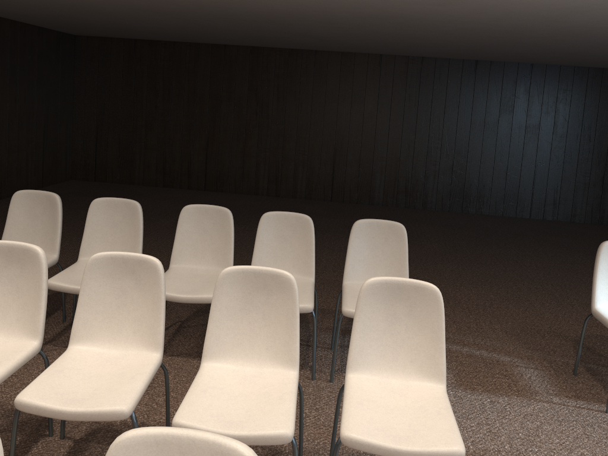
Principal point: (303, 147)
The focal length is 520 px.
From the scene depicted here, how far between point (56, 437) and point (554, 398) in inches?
107

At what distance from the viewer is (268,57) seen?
850 centimetres

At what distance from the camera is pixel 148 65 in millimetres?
8680

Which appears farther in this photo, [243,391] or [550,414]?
[550,414]

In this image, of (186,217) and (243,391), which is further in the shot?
(186,217)

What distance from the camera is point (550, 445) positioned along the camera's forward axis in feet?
8.69

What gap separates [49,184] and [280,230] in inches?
244

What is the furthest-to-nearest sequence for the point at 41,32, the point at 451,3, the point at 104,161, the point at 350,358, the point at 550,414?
the point at 104,161 > the point at 41,32 > the point at 451,3 > the point at 550,414 > the point at 350,358

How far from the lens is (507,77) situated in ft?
27.0

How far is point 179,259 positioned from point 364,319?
164cm

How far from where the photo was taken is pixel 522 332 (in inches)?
157

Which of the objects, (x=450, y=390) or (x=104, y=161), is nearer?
(x=450, y=390)

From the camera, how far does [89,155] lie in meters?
8.91

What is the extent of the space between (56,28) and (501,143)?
7137 mm

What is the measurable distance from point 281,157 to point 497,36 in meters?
4.18

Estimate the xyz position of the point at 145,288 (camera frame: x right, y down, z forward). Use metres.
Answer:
(-0.74, 0.65, 2.41)

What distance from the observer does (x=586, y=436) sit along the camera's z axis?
2739 mm

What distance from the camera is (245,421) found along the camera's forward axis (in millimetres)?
1935

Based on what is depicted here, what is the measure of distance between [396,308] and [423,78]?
21.1ft

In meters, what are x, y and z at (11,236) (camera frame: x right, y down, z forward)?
(-2.03, 0.62, 3.62)

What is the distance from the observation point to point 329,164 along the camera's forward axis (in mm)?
8571

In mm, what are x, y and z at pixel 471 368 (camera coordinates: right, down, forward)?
(1085, 1433, 3378)

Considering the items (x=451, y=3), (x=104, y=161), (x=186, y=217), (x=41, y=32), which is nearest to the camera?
(x=186, y=217)
